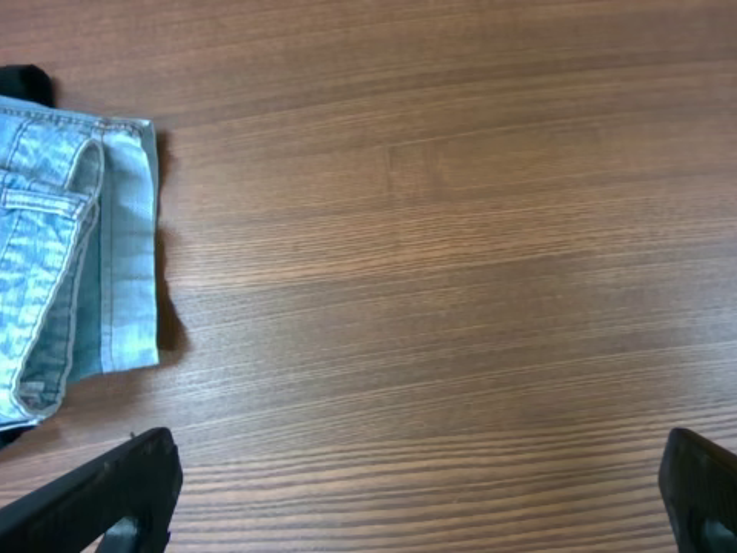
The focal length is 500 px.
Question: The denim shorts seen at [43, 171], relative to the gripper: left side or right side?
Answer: Left

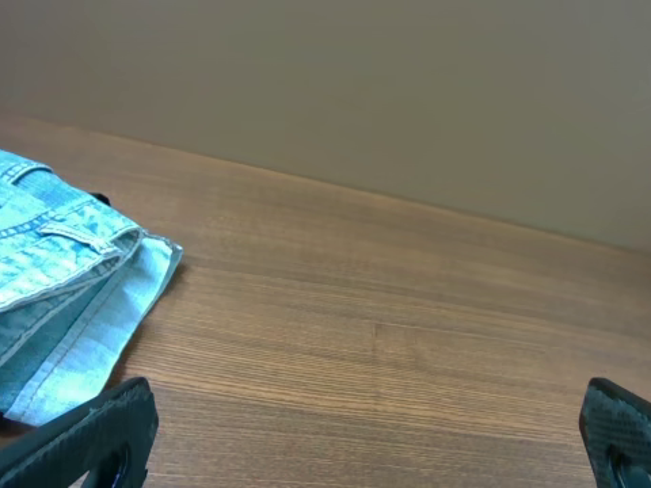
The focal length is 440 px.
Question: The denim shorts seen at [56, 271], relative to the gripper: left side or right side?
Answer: Left

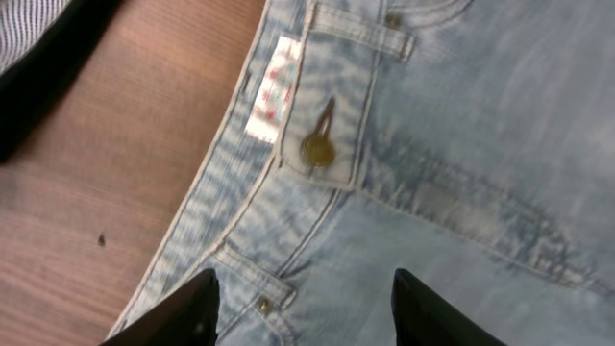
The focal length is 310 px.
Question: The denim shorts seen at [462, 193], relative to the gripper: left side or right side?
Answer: Right

